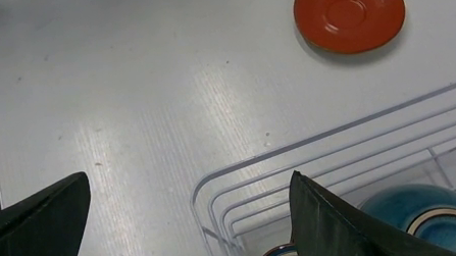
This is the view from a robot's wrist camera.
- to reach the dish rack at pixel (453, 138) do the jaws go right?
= Yep
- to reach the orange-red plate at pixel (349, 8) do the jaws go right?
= Yep
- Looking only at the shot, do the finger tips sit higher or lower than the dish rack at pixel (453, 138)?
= Lower
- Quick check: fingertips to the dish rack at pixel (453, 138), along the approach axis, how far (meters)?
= 0.162
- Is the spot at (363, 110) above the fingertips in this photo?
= Yep
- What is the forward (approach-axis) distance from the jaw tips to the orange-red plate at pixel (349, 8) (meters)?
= 0.314
